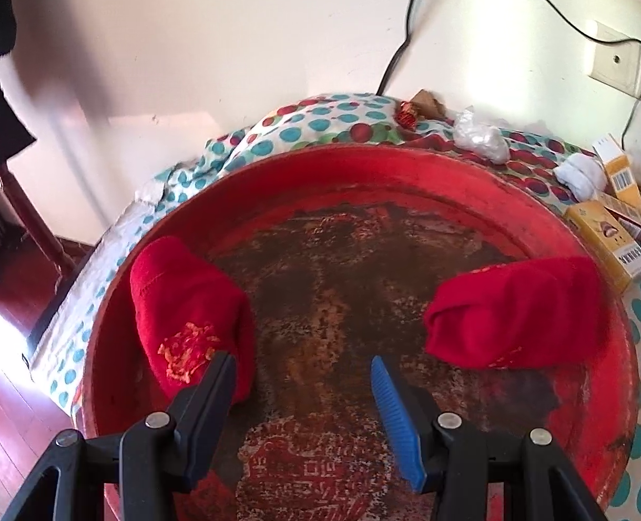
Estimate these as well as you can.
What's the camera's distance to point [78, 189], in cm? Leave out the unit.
83.0
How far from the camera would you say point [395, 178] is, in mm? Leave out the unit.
279
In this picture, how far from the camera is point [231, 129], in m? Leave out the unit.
0.529
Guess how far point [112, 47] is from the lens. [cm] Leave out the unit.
43.8
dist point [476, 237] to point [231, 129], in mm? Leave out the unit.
462
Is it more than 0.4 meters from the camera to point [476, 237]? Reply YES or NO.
NO.
